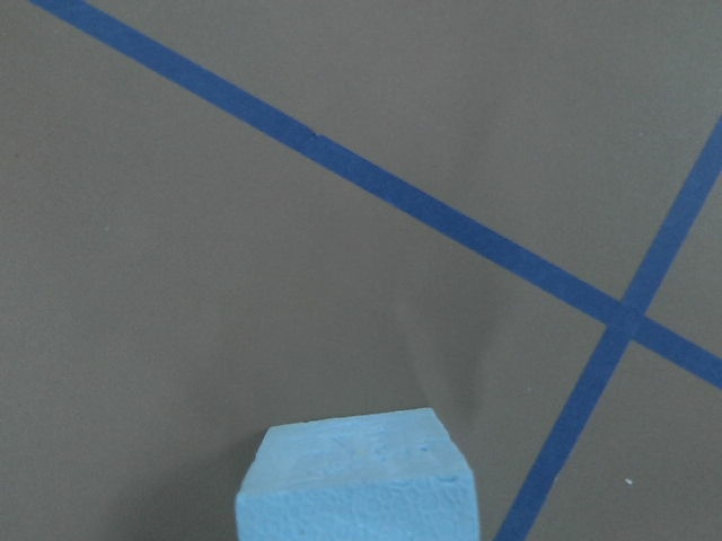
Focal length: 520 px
(1) So how far is the spot at (424, 296) from the spot at (367, 161), in centimeters? Leave out the unit.
Solution: 5
(2) Estimate the camera's range to the spot at (98, 515). Measure in centimeters. Leave out the unit.
Solution: 18
(3) Work out how far the spot at (492, 108) is from the spot at (98, 515). Measure in centimeters. Leave out the unit.
Solution: 20
